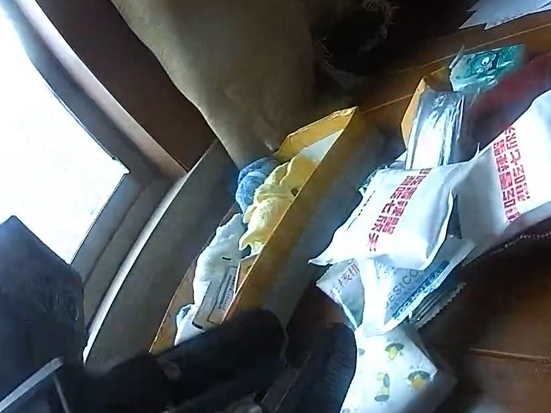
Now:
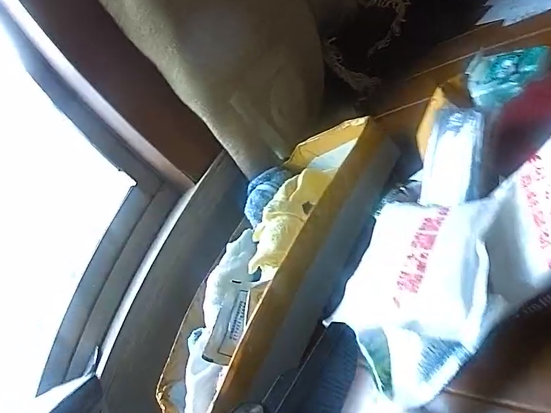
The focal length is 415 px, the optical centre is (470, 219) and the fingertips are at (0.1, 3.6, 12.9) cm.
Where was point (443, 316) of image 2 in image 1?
[414, 252]
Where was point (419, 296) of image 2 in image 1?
[394, 235]
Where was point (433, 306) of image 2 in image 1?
[405, 244]
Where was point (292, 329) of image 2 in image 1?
[278, 300]
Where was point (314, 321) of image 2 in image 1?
[300, 293]
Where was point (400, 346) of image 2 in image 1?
[373, 286]
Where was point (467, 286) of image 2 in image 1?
[437, 228]
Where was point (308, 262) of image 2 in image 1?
[293, 242]
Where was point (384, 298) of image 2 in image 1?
[362, 236]
